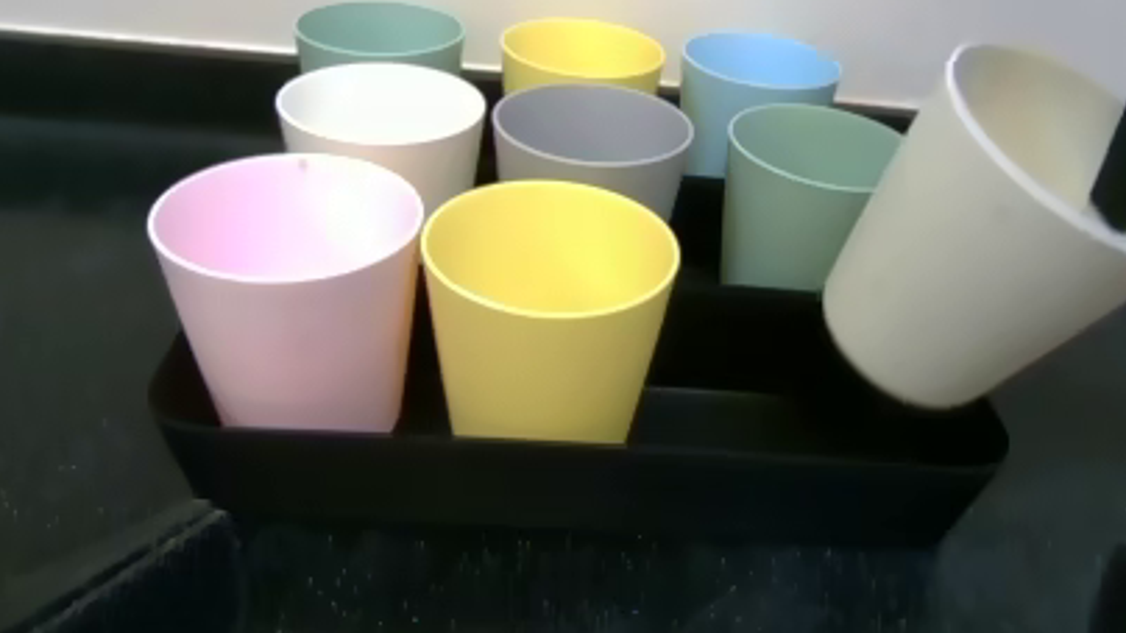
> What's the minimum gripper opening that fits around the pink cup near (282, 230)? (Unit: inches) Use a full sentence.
The width across the pink cup near (282, 230) works out to 2.7 in.
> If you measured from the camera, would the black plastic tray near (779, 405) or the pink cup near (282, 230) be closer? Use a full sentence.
Between the black plastic tray near (779, 405) and the pink cup near (282, 230), the one that comes first in depth is the pink cup.
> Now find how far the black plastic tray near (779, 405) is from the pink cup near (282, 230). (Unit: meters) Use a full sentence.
The 3D distance between the pink cup near (282, 230) and the black plastic tray near (779, 405) comes to 0.198 m.
